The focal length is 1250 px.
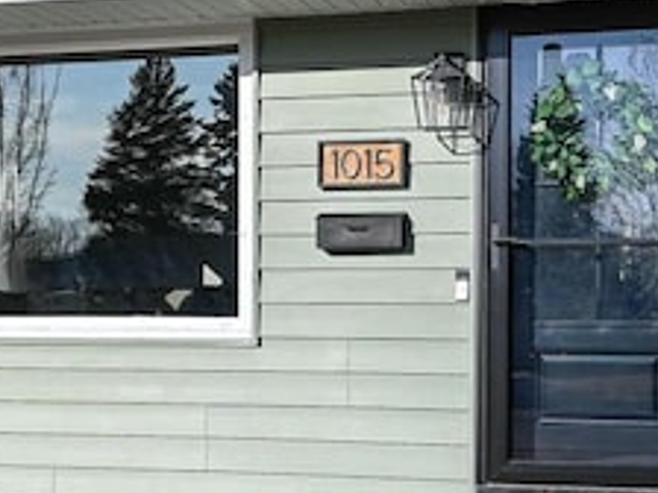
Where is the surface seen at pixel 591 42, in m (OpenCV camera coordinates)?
(1.11, -0.86, 5.19)

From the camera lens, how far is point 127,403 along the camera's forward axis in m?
5.90

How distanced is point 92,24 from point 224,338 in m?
1.56

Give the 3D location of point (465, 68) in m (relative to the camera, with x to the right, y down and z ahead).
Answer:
(0.58, -0.76, 5.29)

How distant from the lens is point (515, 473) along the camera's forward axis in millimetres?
5256

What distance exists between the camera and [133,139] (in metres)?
6.07

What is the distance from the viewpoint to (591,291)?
5.21 m

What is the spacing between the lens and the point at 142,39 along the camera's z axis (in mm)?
5918

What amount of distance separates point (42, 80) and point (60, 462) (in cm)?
180

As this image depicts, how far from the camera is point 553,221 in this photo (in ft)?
17.3

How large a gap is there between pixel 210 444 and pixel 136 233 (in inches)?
41.8

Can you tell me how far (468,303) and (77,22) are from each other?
7.17 feet

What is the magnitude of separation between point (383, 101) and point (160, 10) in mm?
1032

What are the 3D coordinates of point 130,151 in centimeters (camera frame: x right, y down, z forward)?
(-92, -45, 607)

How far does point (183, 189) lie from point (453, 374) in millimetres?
1585

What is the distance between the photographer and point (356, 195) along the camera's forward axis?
5.52 meters

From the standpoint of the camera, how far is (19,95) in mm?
6274

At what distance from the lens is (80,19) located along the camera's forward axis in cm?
575
